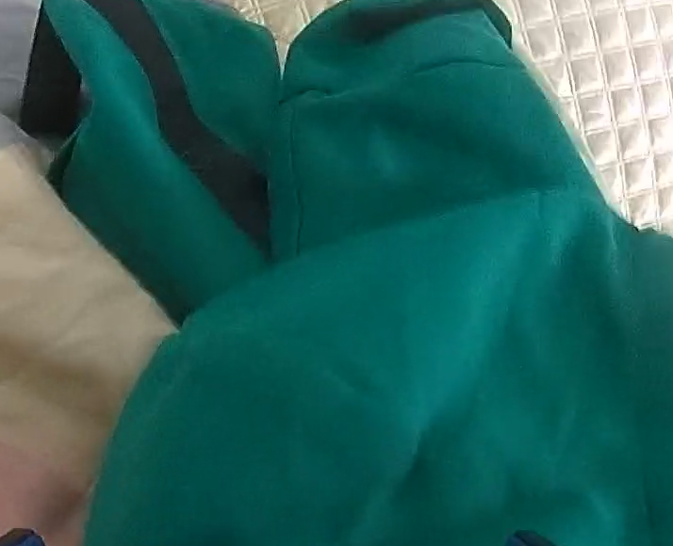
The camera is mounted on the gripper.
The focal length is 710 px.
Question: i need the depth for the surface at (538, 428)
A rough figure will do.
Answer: 9 in

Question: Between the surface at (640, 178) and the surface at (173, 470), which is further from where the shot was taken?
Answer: The surface at (640, 178)

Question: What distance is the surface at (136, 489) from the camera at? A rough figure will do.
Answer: 8 in

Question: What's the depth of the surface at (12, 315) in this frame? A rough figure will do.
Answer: 11 in

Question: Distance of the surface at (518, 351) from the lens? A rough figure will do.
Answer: 10 in

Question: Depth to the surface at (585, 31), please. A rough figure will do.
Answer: 33 in

